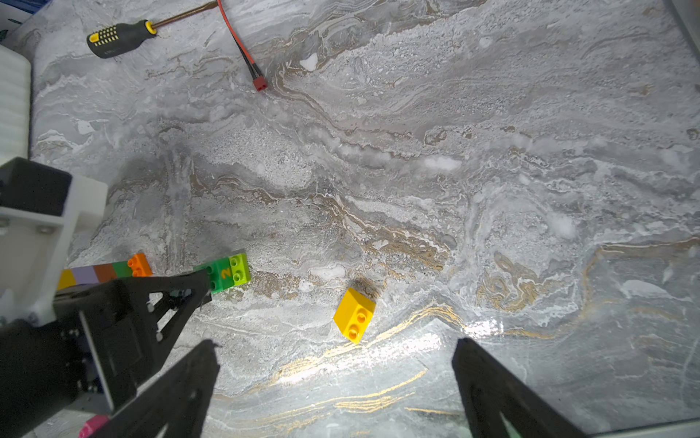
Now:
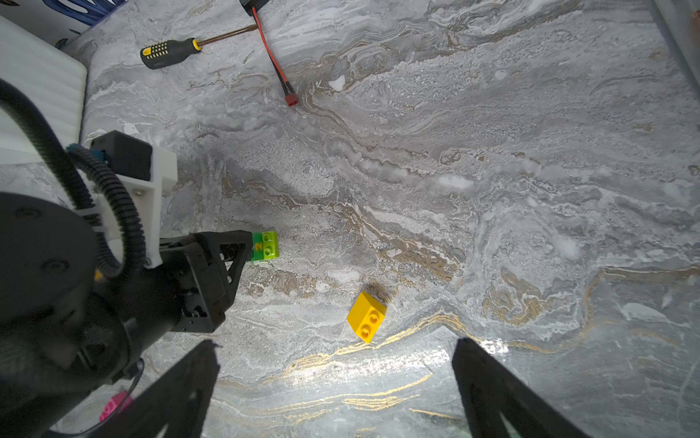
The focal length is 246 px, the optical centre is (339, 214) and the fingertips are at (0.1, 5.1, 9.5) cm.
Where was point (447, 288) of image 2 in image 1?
[439, 278]
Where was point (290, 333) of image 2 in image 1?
[275, 338]
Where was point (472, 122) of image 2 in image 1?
[457, 97]
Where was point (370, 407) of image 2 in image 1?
[363, 409]
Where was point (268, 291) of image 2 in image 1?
[249, 295]
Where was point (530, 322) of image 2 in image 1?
[527, 308]
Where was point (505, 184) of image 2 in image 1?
[495, 162]
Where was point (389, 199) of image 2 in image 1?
[372, 186]
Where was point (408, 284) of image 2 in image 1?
[397, 277]
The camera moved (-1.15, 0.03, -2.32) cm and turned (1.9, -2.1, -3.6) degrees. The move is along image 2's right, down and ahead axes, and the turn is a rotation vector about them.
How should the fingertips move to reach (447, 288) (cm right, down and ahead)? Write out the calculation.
In image 1: (439, 278)
Lens distortion: small
Corrected for the turn = (439, 278) rotated by (-1.9, 2.1, 3.6) degrees = (446, 294)
Parallax in y = 294 − 288 = 6 px, too small to triangulate
Estimated depth ≈ 25.5 cm
Right of the camera ≈ 11.3 cm
Down from the camera ≈ 7.2 cm
Offset = (right, down, depth) − fingertips = (11.3, 7.2, 25.5) − (0.1, 5.1, 9.5) = (11.2, 2.1, 16.0) cm
Between the fingers? no
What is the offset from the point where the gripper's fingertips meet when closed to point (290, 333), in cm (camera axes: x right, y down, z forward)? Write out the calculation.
In image 1: (275, 338)
Lens distortion: small
Corrected for the turn = (275, 338) rotated by (-1.9, 2.1, 3.6) degrees = (276, 343)
Parallax in x = 276 − 290 = -14 px
Pixels from centre = 276 − 339 = -63 px
Depth = (focal length × move right − pixels from centre × move ahead) / parallax = (246 × (-1.15) − (-63) × (-2.32)) / (-14) = (-282.9 − 146.16) / (-14) = -429.06 / (-14) = 30.6 cm
Right of the camera ≈ -6.0 cm
Down from the camera ≈ 13.8 cm
Offset = (right, down, depth) − fingertips = (-6.0, 13.8, 30.6) − (0.1, 5.1, 9.5) = (-6.1, 8.7, 21.1) cm
Between the fingers? no
